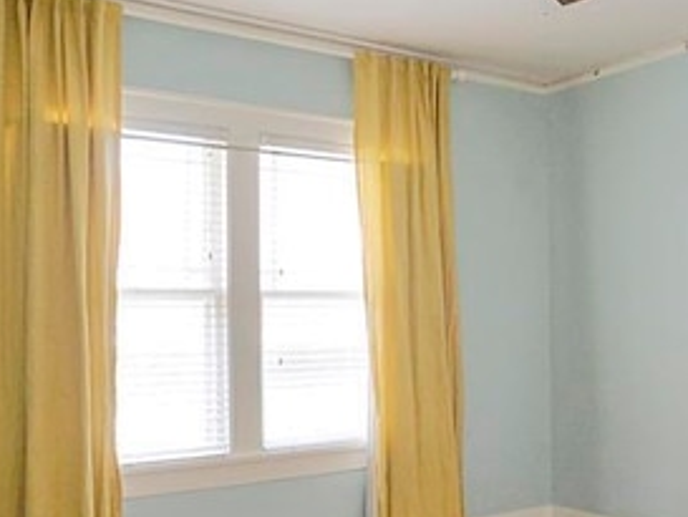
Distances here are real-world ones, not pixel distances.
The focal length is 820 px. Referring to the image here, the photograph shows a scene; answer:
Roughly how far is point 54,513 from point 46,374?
1.89ft

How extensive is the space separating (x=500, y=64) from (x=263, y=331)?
213 centimetres

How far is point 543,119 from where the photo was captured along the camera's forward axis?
5254mm

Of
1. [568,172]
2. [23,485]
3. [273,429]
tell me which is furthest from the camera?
[568,172]

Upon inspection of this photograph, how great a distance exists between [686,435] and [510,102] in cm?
227

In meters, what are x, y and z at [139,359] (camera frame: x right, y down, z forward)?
(-0.93, 0.48, 3.87)

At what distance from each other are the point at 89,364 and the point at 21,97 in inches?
45.2

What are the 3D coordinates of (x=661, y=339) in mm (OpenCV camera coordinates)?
(1796, 457, 4464)

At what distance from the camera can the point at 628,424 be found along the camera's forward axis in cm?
461

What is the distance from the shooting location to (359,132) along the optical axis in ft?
14.6

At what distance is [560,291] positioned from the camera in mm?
5118

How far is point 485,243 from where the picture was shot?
4.96m

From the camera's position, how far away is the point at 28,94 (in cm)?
361

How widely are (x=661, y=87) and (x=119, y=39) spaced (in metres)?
2.86

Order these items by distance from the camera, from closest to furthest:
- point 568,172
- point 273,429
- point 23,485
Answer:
1. point 23,485
2. point 273,429
3. point 568,172

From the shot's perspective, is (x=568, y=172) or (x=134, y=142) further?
(x=568, y=172)

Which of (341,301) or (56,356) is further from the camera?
(341,301)

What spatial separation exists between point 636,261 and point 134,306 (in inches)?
109

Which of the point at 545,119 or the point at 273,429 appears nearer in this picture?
the point at 273,429

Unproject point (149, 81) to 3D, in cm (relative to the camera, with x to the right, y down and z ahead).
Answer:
(-88, -80, 397)

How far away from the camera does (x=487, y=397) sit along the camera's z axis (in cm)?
489

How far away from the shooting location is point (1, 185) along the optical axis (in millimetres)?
3551

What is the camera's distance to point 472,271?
4.90 metres
